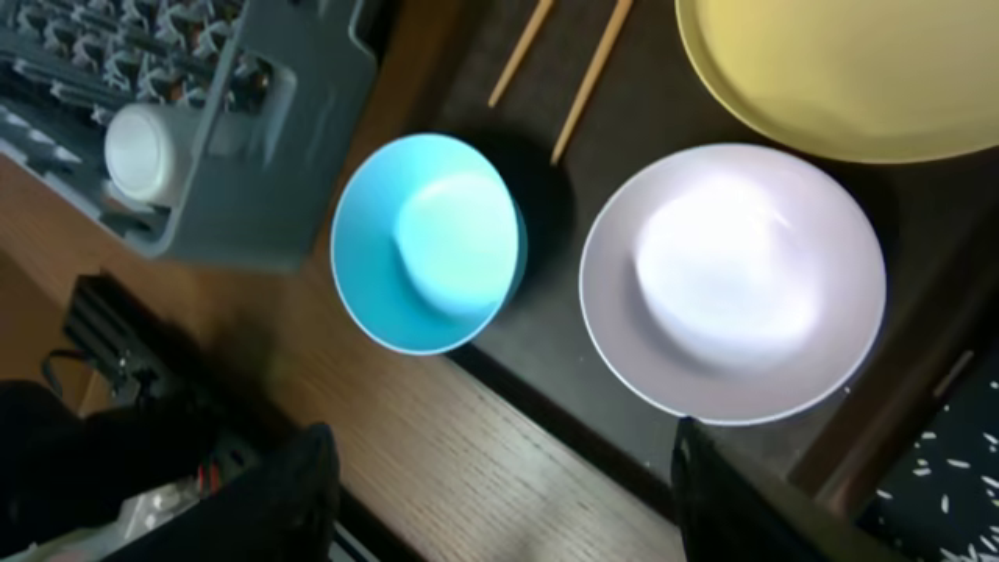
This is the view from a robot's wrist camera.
Does the white bowl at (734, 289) lie on the left-hand or right-hand side of the gripper? right
On which side, left or right, of the fingers is the yellow plate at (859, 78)? right
How far away from the viewer does the white bowl sit? 25.1 cm
Depth to the yellow plate, please. 23.2 cm
Find how much the yellow plate is above or below the end effector axis, per the wrist camera. 5.9 cm up
